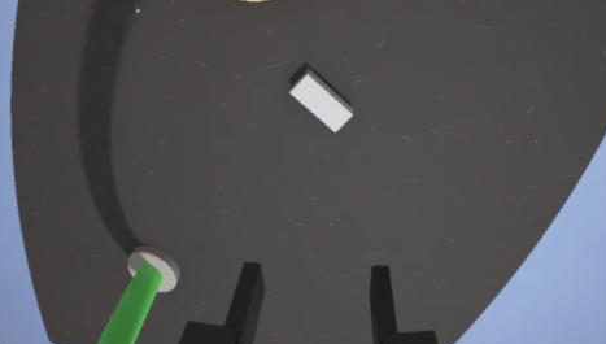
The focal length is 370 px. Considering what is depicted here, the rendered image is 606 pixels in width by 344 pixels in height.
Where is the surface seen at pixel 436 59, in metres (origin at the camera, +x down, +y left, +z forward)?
(-0.129, -0.154, 0.398)

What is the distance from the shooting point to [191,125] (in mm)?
465

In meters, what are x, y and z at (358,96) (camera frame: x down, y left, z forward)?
(-0.088, -0.065, 0.428)

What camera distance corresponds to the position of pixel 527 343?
6.735 ft

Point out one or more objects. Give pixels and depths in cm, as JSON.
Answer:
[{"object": "block", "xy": [322, 100], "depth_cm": 40.9}]

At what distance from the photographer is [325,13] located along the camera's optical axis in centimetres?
38.6

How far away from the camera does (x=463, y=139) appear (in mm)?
442

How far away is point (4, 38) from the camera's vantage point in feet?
4.445

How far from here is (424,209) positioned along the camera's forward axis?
0.496m

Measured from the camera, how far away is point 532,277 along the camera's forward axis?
5.731 ft

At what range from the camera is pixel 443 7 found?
0.368 m

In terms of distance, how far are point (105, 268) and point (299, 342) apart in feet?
1.248
